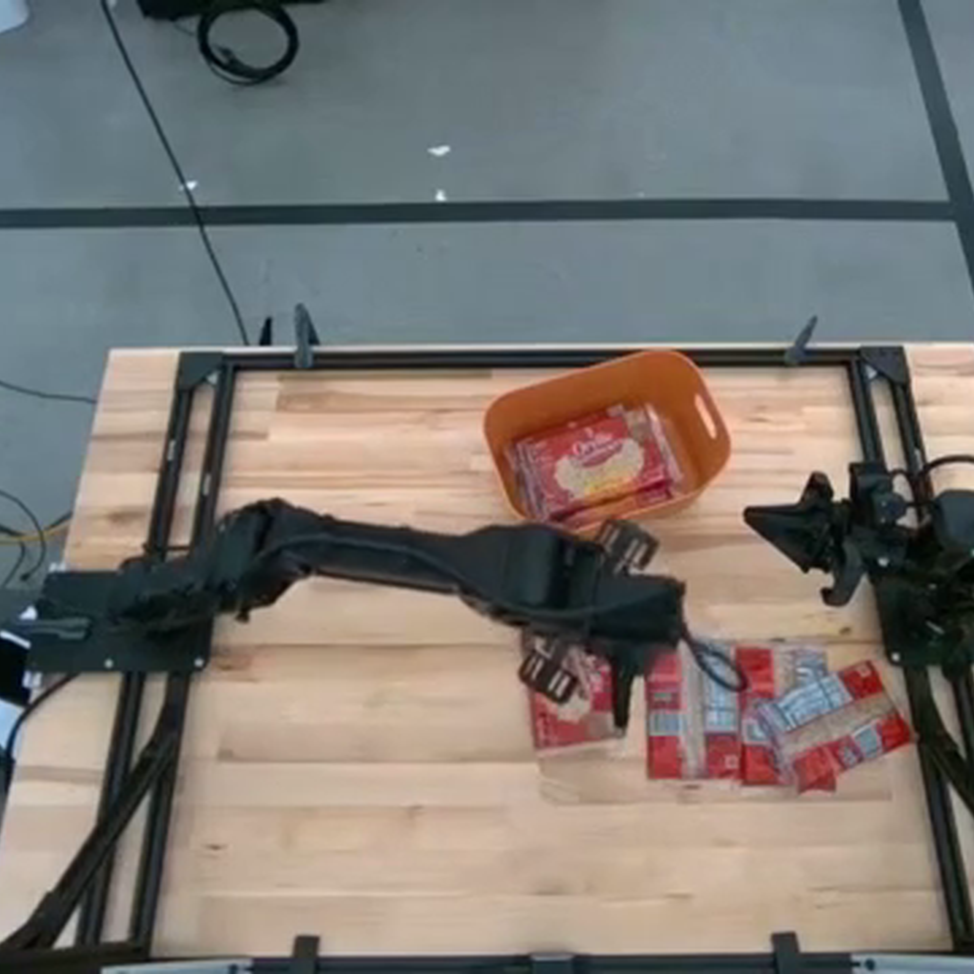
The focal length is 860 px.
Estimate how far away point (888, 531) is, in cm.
83.3
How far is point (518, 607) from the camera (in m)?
0.63
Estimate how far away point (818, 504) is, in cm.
87.5
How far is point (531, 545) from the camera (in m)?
0.65
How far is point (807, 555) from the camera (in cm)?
84.5
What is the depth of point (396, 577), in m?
0.66
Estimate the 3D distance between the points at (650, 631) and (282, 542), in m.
0.29
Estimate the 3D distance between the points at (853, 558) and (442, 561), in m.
0.38
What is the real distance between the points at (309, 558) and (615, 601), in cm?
23.8
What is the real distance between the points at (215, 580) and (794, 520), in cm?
53.8
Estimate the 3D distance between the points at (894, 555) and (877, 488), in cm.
8.2
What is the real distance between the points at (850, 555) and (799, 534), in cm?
8.1
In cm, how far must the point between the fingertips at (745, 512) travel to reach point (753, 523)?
1.5
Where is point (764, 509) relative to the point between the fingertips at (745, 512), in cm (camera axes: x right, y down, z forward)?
2.0, -0.3, 0.3
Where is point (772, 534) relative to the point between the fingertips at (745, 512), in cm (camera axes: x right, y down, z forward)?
2.4, 2.1, -1.1
